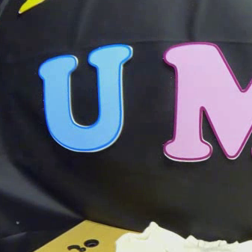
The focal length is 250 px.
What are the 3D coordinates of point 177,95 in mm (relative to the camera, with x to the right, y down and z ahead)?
(114, -79, 537)

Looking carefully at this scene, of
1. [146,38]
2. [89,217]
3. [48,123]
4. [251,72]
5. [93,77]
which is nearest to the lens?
[251,72]

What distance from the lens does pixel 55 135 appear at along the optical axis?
0.747m

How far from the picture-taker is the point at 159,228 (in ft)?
2.226

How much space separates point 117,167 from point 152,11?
18.75 inches

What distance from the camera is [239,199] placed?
1.727 feet

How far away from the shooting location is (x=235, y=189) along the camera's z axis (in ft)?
1.724

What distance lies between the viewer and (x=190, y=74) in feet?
1.695

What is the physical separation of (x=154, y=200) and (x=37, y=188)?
527 mm

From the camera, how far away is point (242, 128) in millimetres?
476

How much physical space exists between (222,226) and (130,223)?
30.3cm

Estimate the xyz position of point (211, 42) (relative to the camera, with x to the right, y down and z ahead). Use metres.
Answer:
(0.173, -0.220, 0.494)

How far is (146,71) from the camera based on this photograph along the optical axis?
1.895ft

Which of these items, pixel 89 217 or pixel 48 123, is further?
pixel 89 217

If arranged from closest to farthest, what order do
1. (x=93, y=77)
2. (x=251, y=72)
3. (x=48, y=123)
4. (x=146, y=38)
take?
(x=251, y=72) → (x=146, y=38) → (x=93, y=77) → (x=48, y=123)

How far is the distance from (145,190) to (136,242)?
7.25 inches

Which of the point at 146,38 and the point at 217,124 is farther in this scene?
the point at 146,38

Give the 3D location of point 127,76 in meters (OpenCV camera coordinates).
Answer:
(-0.004, -0.138, 0.604)

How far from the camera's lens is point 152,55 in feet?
1.859

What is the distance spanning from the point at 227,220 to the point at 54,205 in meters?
0.683

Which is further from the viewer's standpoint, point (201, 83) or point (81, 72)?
point (81, 72)

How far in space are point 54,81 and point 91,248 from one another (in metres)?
0.570

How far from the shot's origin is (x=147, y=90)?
582 mm
